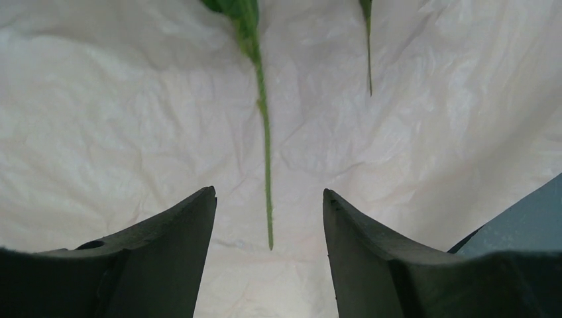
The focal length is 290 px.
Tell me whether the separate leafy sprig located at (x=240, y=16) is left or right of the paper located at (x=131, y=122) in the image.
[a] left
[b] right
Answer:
b
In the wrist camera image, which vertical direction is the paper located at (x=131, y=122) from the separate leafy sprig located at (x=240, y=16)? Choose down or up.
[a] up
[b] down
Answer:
b
